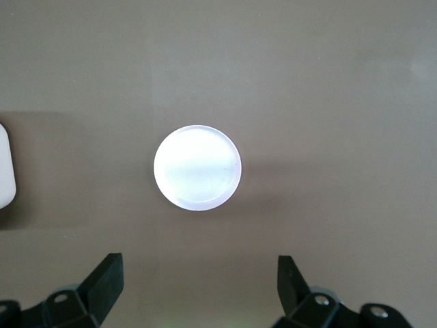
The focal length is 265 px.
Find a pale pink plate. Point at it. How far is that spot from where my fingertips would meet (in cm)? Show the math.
Where the fingertips would meet: at (202, 261), depth ≈ 16.4 cm
Pale pink plate: at (197, 166), depth ≈ 57.6 cm
Ahead = object depth - fingertip depth = 57.6 - 16.4 = 41.2 cm
Right of the fingertips ≈ -3.8 cm
Down from the fingertips ≈ -5.6 cm
Distance = √(ahead² + right² + down²) = √(41.2² + (-3.8)² + (-5.6)²) = 41.8 cm
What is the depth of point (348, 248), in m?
0.621
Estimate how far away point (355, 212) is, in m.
0.606
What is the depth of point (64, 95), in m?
0.545
